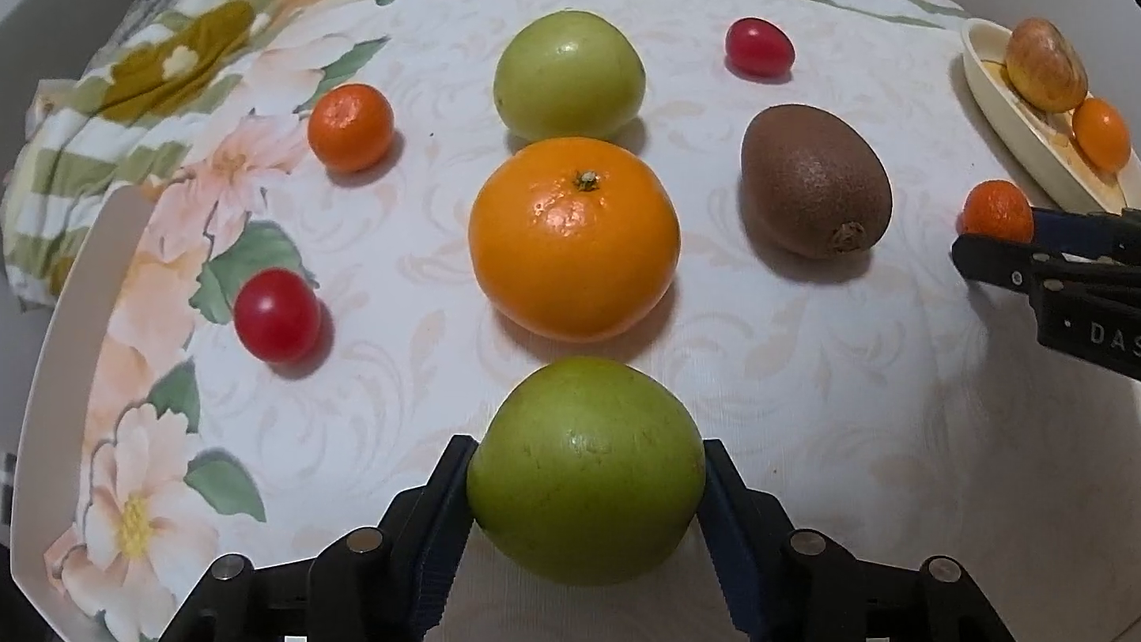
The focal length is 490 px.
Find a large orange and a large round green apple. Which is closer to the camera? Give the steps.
Large orange: at (572, 227), depth ≈ 11.2 cm
Large round green apple: at (589, 466), depth ≈ 8.3 cm
Compare the depths: 8.3 < 11.2
Closer: large round green apple
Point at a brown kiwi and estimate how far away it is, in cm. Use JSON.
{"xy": [817, 188], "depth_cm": 13.0}
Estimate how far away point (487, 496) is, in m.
0.089
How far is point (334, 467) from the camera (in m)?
0.131
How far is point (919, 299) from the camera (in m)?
0.152
